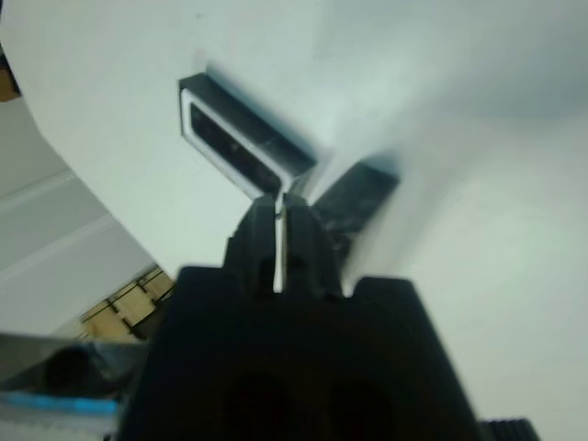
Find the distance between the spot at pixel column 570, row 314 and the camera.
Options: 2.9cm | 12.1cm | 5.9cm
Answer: 12.1cm
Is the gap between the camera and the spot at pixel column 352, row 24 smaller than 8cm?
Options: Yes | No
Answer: No
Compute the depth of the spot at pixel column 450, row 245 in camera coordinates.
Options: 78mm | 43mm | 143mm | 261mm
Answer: 143mm
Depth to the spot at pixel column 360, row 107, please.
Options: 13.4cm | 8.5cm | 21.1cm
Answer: 13.4cm
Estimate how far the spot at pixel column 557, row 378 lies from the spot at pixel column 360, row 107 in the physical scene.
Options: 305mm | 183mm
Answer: 183mm
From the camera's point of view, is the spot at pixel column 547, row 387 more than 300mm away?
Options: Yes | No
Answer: No
